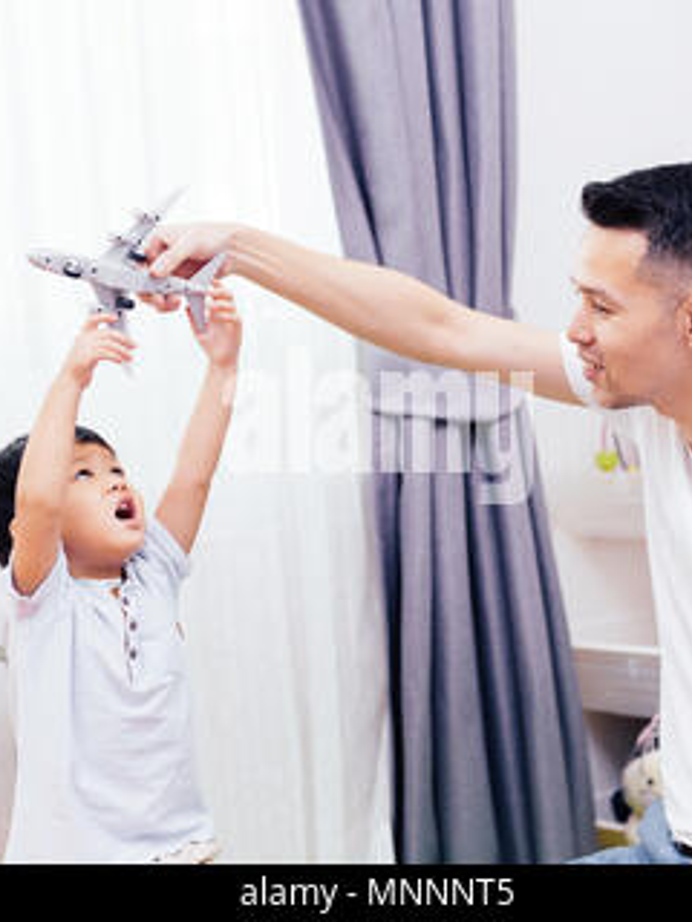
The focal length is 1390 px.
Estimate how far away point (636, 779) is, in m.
2.333
